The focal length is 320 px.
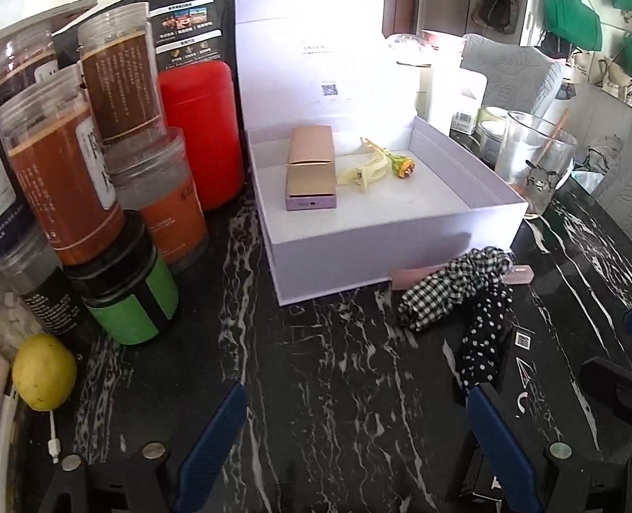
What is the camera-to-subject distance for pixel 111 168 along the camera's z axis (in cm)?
19.5

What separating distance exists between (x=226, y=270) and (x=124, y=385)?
0.13 meters

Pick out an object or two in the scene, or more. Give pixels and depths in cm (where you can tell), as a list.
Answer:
- yellow lemon [44,371]
- red cylindrical canister [202,134]: 27.4 cm
- green-labelled black jar [129,298]: 18.6 cm

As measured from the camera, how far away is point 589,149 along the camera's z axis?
4.463ft

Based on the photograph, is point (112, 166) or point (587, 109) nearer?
point (112, 166)

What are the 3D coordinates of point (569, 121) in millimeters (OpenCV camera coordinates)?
(1675, -1018, 1550)

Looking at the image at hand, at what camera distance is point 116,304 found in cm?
18.2

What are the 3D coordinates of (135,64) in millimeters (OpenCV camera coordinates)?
(-132, -141, 172)

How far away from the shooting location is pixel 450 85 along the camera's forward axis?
0.38 meters

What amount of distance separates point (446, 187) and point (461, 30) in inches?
121.58

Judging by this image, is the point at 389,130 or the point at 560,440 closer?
the point at 560,440

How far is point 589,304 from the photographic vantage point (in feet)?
0.71

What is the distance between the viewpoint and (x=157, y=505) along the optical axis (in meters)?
0.05

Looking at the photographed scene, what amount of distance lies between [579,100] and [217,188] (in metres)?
2.41

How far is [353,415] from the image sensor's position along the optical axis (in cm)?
17.2

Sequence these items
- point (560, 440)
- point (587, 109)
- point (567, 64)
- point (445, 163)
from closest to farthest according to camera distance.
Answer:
1. point (560, 440)
2. point (445, 163)
3. point (567, 64)
4. point (587, 109)

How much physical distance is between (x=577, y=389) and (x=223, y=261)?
12.18 inches

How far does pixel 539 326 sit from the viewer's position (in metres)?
0.21
